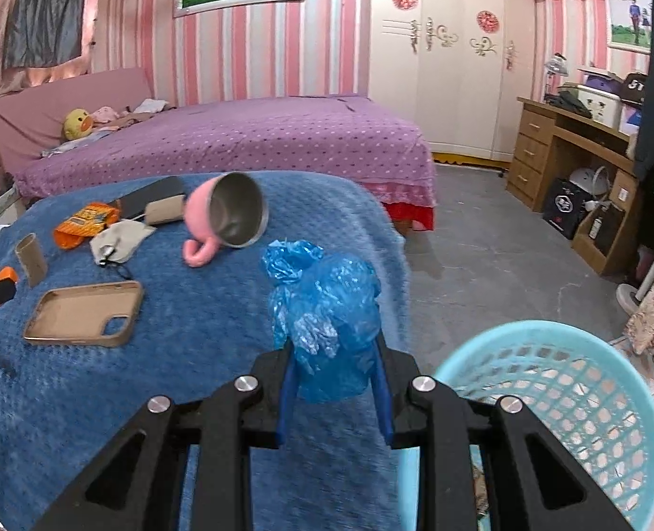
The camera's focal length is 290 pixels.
**Question:** Which object, the phone case seen at (87, 314) or the pink cup seen at (223, 221), has more distance to the camera?
**Answer:** the pink cup

**Question:** Which object, the light blue basket seen at (566, 397) or the scrunched blue plastic bag seen at (328, 316), has more distance to the camera?
**Answer:** the light blue basket

**Question:** Which object, point (311, 54) or point (290, 380), has more distance to the camera?
**Answer:** point (311, 54)

**Question:** Which object, point (254, 15) or point (113, 88), has more distance to the camera?
**Answer:** point (254, 15)

**Question:** Which object, point (482, 99) or point (202, 96), has more distance to the camera?
**Answer:** point (202, 96)

